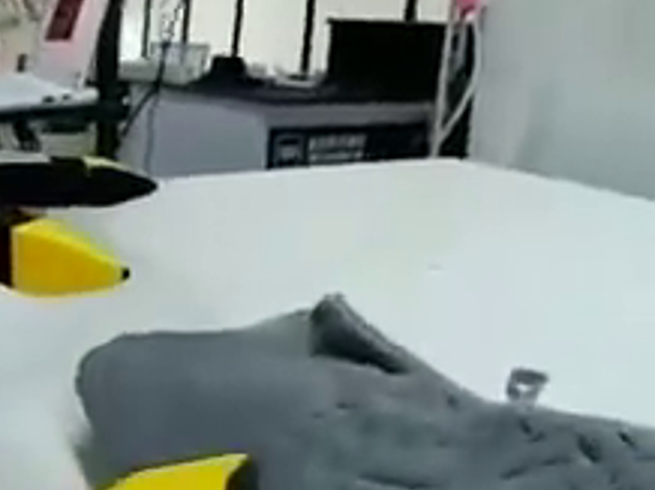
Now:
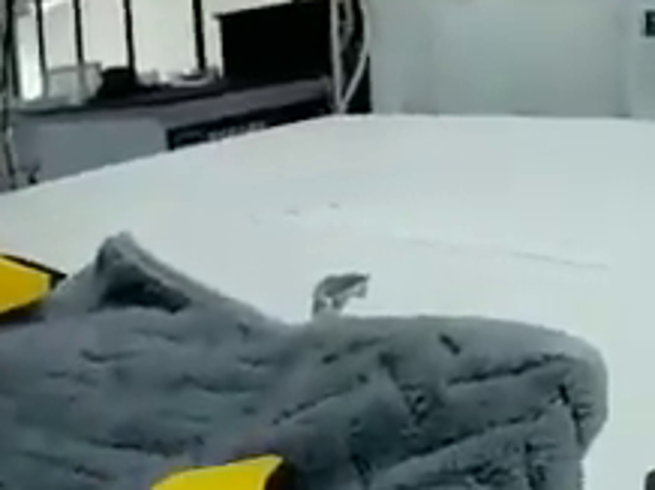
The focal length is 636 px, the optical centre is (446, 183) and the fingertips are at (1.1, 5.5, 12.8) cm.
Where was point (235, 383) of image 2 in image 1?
[451, 444]
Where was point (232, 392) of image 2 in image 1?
[451, 451]
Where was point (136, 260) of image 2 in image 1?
[352, 321]
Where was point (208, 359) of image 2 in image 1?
[426, 420]
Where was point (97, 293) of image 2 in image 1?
[313, 341]
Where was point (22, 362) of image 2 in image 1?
[279, 401]
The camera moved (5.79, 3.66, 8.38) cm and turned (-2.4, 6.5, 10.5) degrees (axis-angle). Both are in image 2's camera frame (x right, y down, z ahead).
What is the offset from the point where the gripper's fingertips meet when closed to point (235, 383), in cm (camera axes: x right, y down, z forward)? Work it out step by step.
Same point in image 1: (451, 444)
Lens distortion: too large to triangulate
Estimated depth: about 18.0 cm
Right of the camera: about -6.4 cm
Down from the camera: about 6.1 cm
From the fingertips = (right, down, depth) - fingertips = (-6.4, 6.1, 18.0) - (1.1, 5.5, 12.8) = (-7.5, 0.6, 5.2) cm
Between the fingers? no
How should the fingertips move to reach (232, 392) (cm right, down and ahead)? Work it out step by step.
Same point in image 1: (451, 451)
Lens distortion: too large to triangulate
Estimated depth: about 17.8 cm
Right of the camera: about -6.5 cm
Down from the camera: about 6.4 cm
From the fingertips = (right, down, depth) - fingertips = (-6.5, 6.4, 17.8) - (1.1, 5.5, 12.8) = (-7.6, 0.9, 5.0) cm
Between the fingers? no
